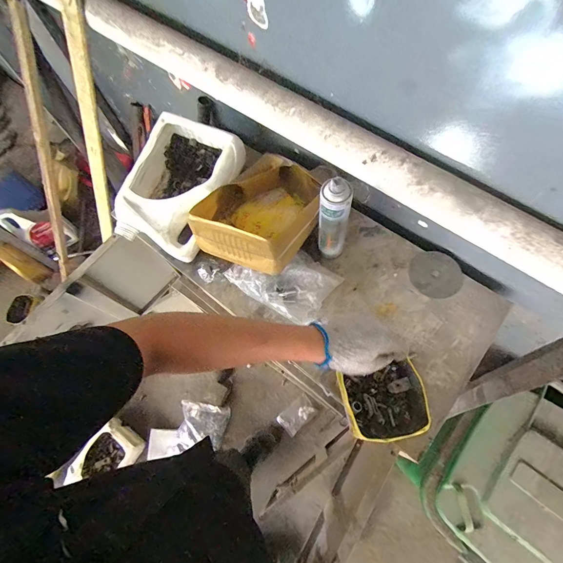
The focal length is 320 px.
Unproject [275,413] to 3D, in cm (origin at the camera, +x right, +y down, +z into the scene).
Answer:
(-2.5, 53.3, 128.4)

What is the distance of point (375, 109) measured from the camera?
0.542 m

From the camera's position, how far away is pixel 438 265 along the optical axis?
0.663 m

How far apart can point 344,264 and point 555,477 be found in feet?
2.079

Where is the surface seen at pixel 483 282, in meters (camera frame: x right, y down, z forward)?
(0.407, 0.002, 0.643)

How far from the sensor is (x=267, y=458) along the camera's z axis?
1211mm

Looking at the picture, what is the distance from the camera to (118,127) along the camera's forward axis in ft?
4.707

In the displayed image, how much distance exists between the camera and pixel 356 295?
0.660 m

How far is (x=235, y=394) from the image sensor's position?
4.324 feet

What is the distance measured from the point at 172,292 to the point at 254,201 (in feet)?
1.810

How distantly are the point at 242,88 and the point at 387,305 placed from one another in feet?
1.656

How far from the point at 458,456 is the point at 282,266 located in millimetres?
600

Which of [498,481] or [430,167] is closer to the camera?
[430,167]

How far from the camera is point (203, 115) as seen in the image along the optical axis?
847 mm

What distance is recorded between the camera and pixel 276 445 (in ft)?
4.048

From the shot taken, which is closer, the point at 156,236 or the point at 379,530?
the point at 156,236

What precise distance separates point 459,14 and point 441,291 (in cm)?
44.3

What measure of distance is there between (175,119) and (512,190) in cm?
68.4

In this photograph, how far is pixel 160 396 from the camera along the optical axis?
1328mm

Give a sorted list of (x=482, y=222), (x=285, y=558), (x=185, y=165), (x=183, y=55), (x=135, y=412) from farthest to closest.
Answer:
1. (x=135, y=412)
2. (x=285, y=558)
3. (x=185, y=165)
4. (x=183, y=55)
5. (x=482, y=222)

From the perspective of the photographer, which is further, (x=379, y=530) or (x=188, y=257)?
(x=379, y=530)

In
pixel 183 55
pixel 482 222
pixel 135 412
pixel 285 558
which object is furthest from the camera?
pixel 135 412

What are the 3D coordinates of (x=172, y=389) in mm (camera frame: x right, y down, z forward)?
(-455, 451, 1338)
